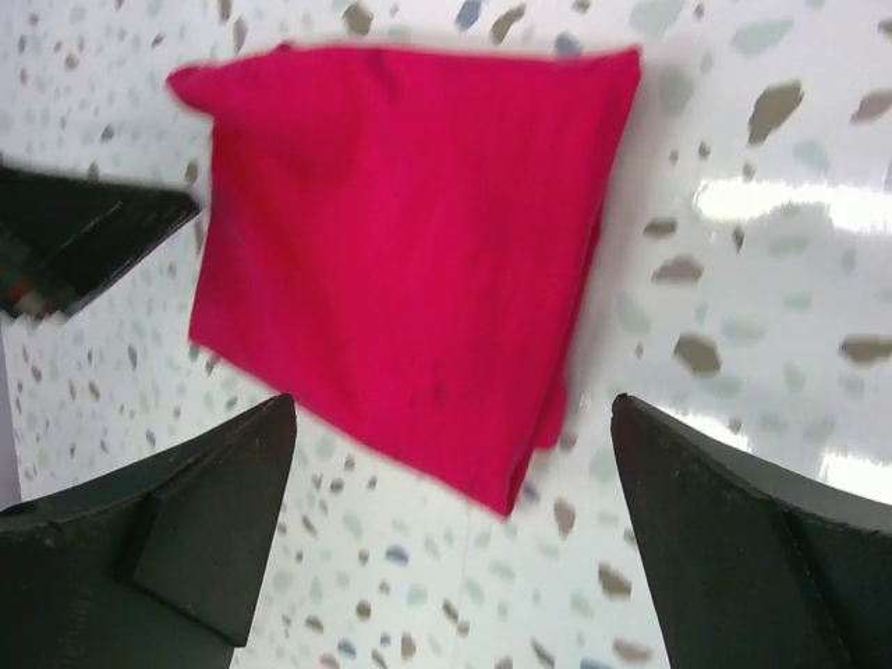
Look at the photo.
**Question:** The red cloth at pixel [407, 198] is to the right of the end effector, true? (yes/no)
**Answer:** no

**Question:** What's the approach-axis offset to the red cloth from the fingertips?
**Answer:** 15 centimeters

